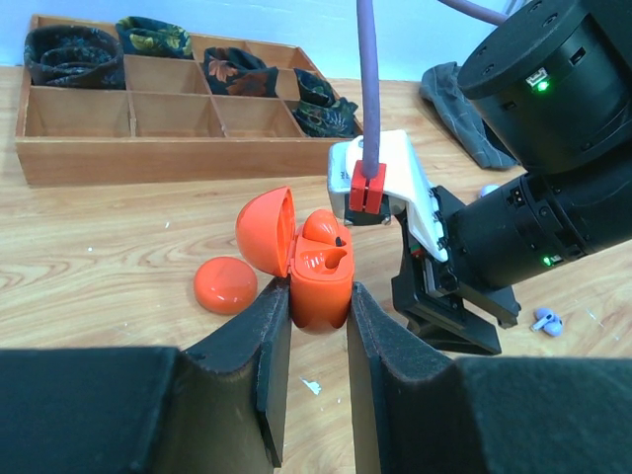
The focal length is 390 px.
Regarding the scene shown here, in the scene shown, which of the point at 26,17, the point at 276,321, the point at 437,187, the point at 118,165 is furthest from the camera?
the point at 26,17

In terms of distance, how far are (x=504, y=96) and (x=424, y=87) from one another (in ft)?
1.907

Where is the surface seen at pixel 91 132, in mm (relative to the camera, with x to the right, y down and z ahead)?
(-242, -113, 399)

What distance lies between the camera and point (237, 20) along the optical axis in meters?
0.561

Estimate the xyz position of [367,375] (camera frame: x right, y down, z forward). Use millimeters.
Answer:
(9, 26, 75)

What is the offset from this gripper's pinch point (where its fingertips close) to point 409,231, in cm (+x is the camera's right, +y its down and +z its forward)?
(5.2, -2.4, 7.9)

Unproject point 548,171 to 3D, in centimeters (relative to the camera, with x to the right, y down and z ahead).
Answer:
(10.6, -3.2, 17.9)

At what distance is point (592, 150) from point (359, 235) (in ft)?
0.842

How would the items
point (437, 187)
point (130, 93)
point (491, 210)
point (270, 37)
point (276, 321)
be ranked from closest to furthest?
1. point (276, 321)
2. point (491, 210)
3. point (437, 187)
4. point (130, 93)
5. point (270, 37)

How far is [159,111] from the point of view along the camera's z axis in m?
0.417

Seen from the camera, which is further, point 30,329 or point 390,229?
point 390,229

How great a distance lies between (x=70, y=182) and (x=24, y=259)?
0.290ft

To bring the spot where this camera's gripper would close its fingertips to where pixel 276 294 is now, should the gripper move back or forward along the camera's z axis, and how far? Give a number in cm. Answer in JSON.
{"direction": "back", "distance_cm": 2.7}

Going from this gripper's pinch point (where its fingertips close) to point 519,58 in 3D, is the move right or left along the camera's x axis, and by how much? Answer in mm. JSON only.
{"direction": "right", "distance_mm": 78}

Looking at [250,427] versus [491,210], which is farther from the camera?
[491,210]

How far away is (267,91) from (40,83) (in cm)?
22.4

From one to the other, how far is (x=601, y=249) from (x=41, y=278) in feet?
1.180

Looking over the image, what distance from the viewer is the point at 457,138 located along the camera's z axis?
0.638 metres

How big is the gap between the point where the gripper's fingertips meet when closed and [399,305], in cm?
8.2

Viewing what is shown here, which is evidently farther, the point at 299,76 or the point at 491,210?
the point at 299,76

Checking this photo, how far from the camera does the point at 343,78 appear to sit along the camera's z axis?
690mm

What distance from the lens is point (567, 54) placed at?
0.146m

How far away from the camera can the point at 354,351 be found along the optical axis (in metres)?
0.109

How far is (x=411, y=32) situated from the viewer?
2.362 feet

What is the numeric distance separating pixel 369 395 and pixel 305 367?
0.226m

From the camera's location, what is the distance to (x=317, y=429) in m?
0.259

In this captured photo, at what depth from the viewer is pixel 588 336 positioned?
0.392 meters
